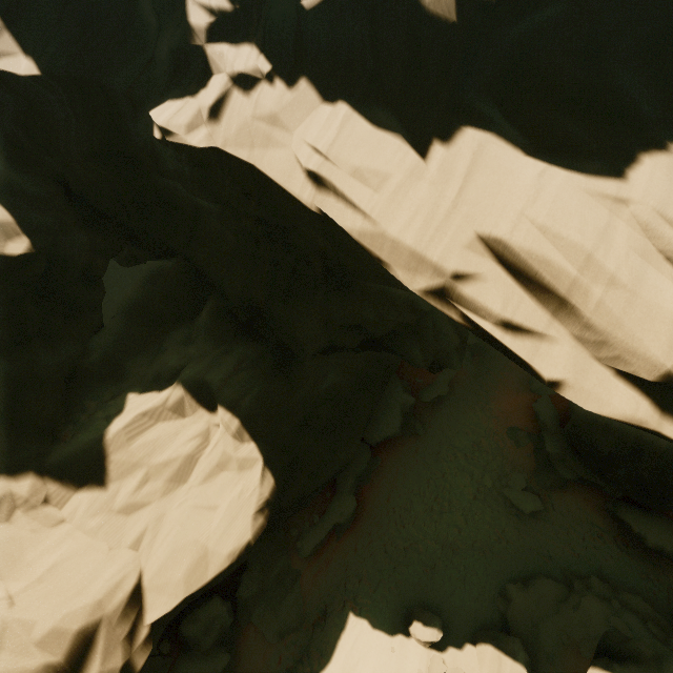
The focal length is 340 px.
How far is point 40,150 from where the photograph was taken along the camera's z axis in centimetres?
1196

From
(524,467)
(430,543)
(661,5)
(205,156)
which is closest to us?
(661,5)

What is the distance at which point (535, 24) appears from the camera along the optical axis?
646 cm

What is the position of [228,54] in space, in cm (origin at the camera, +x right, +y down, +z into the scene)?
(-282, -739, 881)

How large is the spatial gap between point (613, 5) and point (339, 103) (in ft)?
17.5

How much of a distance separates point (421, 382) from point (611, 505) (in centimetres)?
1123

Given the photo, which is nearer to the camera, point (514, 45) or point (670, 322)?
point (670, 322)

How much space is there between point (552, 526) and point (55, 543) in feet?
66.7

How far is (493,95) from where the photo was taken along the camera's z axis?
23.6 feet

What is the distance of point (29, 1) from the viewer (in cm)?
996

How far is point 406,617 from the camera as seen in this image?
43.2ft

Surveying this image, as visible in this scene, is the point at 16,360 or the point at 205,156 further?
the point at 16,360

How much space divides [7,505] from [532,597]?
18.8m

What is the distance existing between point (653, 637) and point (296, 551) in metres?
13.9

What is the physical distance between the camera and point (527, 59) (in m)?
6.72

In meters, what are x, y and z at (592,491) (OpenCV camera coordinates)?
(13.49, 8.17, 17.73)

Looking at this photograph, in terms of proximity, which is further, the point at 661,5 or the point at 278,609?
the point at 278,609

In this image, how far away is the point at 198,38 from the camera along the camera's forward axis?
29.8 ft

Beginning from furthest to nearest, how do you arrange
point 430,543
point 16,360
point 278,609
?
1. point 430,543
2. point 278,609
3. point 16,360

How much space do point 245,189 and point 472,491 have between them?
692 inches

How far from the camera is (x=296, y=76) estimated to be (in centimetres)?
840

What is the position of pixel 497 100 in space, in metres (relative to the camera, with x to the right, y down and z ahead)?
(3.43, -5.02, 7.16)

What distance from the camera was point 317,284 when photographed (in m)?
12.1
